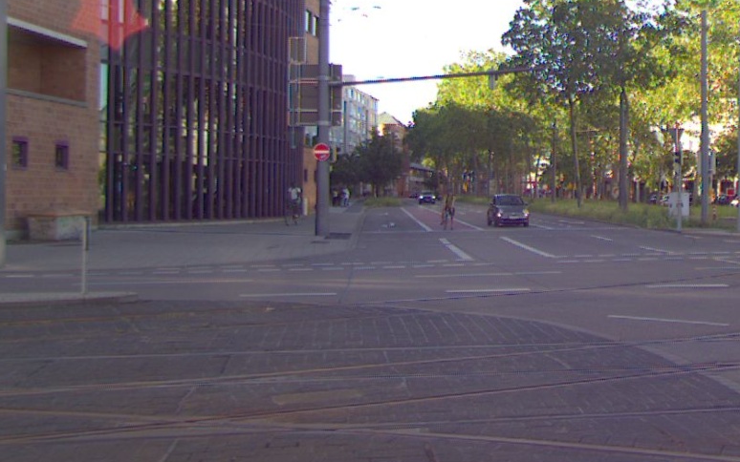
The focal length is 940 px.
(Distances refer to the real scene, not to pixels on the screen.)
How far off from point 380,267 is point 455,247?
659 centimetres

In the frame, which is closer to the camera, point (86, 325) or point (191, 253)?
point (86, 325)

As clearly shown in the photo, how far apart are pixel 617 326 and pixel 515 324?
43.9 inches

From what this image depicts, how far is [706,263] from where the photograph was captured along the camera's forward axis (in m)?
18.2

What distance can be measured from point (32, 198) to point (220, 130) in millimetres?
10662

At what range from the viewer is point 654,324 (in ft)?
33.2

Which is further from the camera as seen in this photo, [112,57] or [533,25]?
[533,25]

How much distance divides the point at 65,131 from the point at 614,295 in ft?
85.5

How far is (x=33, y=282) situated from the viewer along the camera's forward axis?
1610 centimetres

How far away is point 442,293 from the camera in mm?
13303

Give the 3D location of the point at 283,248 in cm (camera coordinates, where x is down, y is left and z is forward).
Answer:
(43, 219, 2626)

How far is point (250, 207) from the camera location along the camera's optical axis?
44.3 m

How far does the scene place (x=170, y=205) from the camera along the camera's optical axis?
131 feet

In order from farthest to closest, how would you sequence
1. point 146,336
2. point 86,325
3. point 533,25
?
point 533,25, point 86,325, point 146,336

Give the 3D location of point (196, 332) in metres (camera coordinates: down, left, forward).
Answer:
(0.97, 1.68, 10.13)

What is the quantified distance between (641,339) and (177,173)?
3273cm

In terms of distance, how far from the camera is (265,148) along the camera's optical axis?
45654 millimetres

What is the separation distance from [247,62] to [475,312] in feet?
112

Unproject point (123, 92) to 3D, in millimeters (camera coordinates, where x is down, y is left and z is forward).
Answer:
(-5103, 9001, 37985)

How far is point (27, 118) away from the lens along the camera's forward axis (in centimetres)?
3238

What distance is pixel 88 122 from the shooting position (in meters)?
36.0

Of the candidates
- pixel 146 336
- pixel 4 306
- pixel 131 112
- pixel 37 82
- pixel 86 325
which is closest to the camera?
pixel 146 336

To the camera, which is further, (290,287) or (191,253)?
(191,253)
